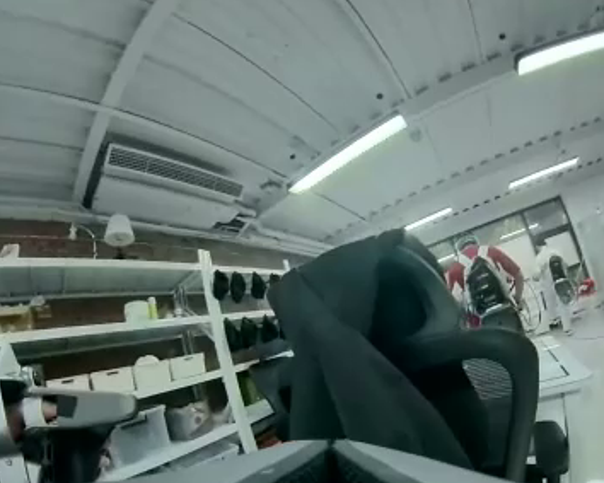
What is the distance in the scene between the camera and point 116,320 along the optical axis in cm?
195.6

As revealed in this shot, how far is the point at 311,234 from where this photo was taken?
15.815 feet

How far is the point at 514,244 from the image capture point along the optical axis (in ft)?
14.220

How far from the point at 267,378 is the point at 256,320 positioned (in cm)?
55.6

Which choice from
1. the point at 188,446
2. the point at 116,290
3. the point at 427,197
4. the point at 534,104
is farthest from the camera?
the point at 427,197

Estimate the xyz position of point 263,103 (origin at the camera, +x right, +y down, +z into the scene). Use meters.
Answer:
(-0.322, -1.132, 2.119)

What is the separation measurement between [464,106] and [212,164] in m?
2.647

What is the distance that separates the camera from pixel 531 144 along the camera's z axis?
308.0 cm

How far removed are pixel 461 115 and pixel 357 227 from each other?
8.656 feet

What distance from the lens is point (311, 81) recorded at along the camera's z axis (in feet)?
6.634

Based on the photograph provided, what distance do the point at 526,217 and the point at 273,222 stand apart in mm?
4958

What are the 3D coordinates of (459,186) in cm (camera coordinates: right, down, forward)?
(244.3, -98.0, 375.9)

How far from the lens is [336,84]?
82.45 inches

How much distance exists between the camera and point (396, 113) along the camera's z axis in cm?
200.0

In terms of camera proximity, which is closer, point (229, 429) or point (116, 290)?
point (229, 429)

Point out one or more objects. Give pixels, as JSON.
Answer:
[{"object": "chair", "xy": [500, 393]}]

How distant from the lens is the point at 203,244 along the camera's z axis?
3073 mm

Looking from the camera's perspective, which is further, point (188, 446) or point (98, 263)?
point (98, 263)
